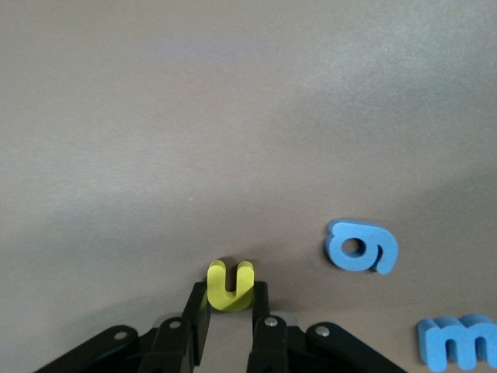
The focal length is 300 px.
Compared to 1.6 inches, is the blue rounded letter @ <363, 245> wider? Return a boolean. False
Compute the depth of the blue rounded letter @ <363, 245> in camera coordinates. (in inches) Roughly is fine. Around 6 inches.
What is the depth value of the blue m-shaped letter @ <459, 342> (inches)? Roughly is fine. Around 6 inches.
